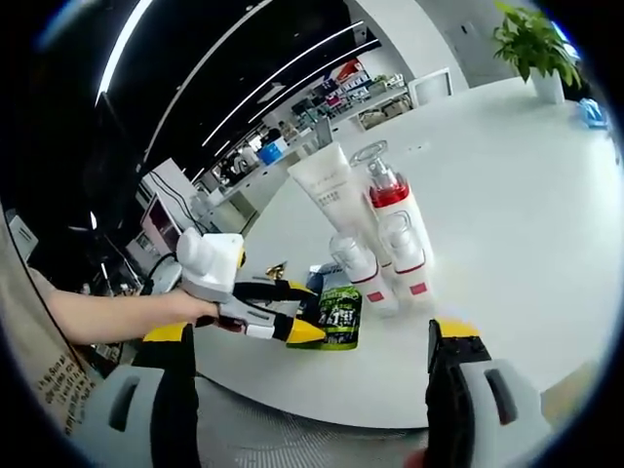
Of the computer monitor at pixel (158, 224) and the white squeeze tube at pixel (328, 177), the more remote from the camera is the computer monitor.
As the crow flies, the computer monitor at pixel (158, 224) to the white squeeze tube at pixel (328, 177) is 73.5 cm.
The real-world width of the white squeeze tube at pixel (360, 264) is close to 3.0 cm.
